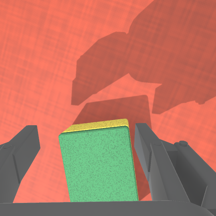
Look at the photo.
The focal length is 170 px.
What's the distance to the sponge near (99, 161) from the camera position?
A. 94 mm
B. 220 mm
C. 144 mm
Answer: C. 144 mm
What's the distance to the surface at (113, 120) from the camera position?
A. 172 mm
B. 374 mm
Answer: A. 172 mm
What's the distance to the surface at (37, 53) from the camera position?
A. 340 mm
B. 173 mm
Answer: B. 173 mm
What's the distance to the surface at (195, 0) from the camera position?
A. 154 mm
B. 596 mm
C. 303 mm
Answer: A. 154 mm
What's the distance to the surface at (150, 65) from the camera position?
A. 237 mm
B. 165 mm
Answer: B. 165 mm
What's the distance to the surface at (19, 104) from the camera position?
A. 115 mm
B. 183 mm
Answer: B. 183 mm
